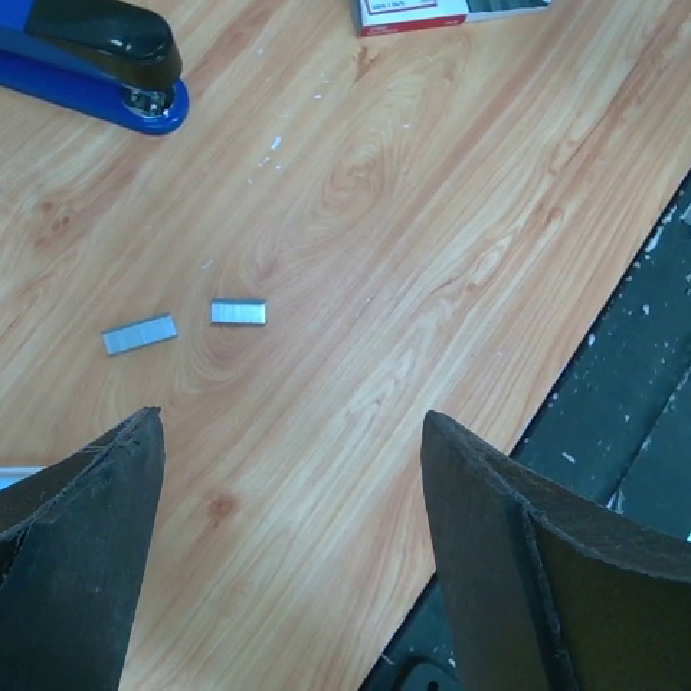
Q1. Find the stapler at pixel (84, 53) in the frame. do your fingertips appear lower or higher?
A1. In the frame, the fingertips appear lower than the stapler at pixel (84, 53).

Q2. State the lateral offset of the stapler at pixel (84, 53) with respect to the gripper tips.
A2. About 9.4 centimetres left.

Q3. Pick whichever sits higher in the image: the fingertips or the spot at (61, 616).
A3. The fingertips are higher in the image.

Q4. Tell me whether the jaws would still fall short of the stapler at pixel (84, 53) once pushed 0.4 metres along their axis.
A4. no

